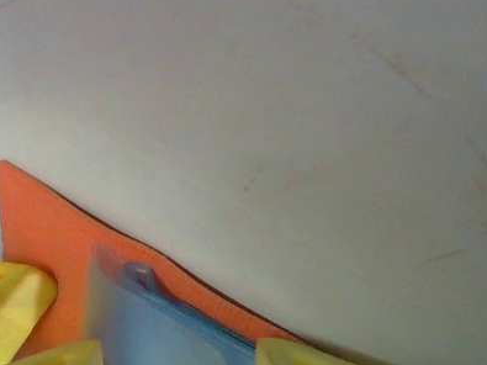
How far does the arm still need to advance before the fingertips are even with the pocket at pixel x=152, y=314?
About 2.3 cm, forward only.

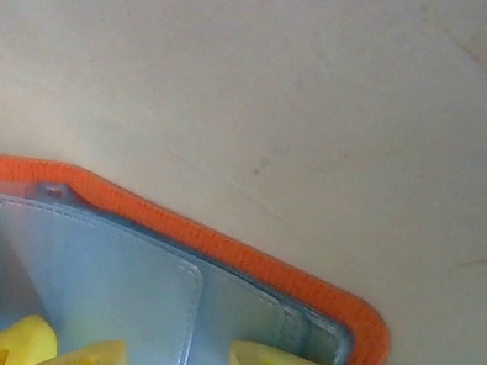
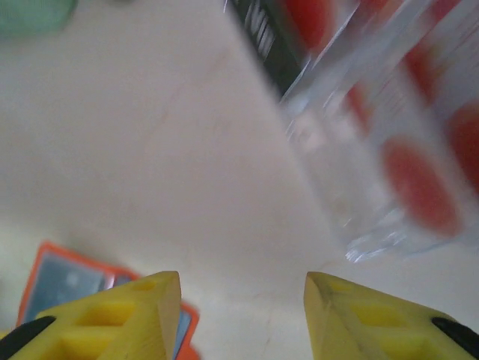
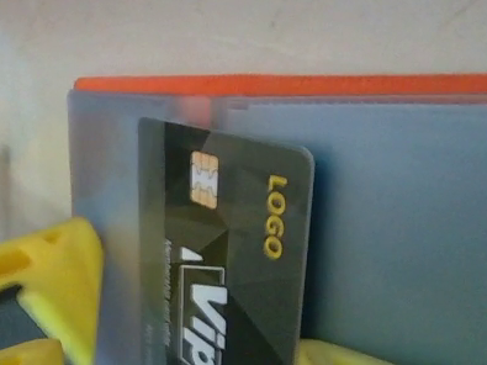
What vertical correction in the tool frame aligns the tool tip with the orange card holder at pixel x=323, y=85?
Just 4.9 cm up.

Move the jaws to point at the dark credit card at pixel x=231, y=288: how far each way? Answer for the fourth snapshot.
1.1 cm to the right and 0.9 cm up, then it's aligned.

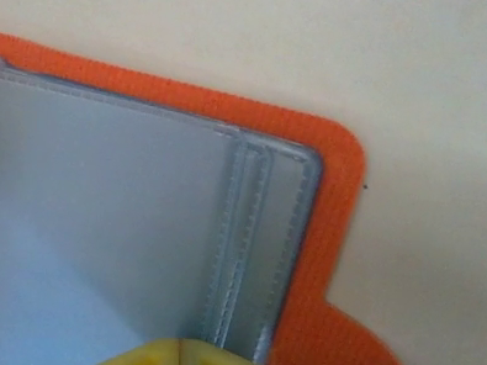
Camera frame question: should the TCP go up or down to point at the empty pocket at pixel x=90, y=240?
Go up to aim at the empty pocket at pixel x=90, y=240.

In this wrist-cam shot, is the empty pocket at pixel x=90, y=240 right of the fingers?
No.

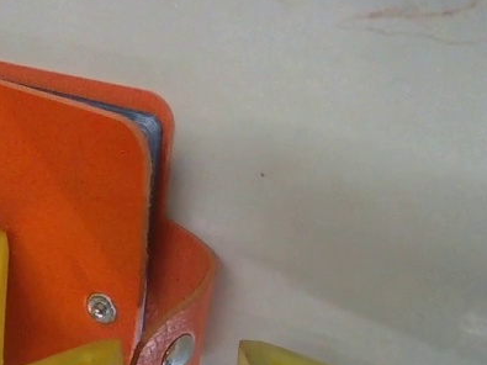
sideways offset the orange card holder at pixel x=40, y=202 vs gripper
It comes to 3.3 cm to the left.

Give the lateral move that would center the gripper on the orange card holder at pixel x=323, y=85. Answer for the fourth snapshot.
It's 2.6 cm to the right.

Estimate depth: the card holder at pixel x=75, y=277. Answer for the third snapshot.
Roughly 25.0 cm from the viewpoint.

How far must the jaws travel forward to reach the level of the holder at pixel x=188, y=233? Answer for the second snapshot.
Around 1.2 cm forward.

